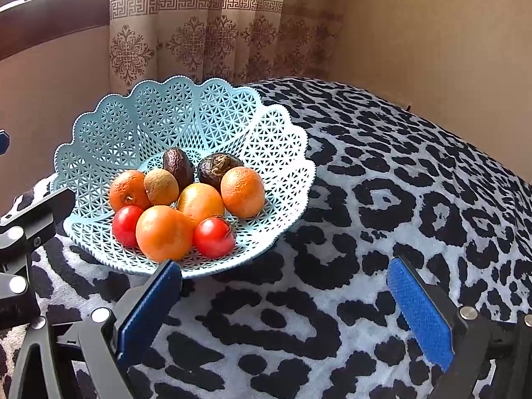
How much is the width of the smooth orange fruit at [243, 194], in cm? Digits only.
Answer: 3.2
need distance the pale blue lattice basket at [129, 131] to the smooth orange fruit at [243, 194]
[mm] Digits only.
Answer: 151
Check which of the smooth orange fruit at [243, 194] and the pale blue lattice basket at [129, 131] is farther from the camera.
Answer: pale blue lattice basket
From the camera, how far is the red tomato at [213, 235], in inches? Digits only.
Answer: 6.1
